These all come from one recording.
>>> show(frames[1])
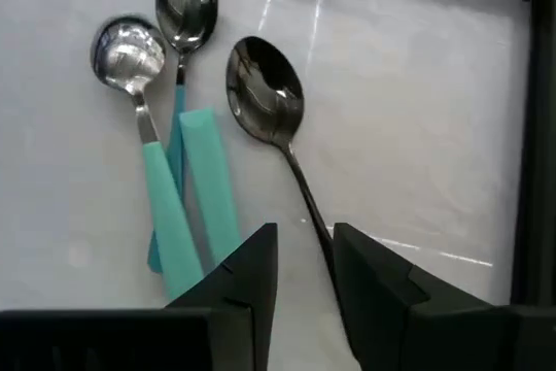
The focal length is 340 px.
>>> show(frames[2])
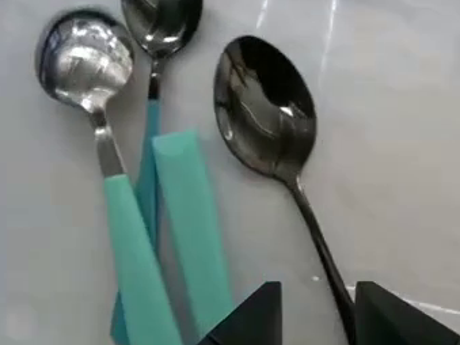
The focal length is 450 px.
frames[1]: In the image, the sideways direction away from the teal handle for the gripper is right.
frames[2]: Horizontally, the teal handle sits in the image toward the left.
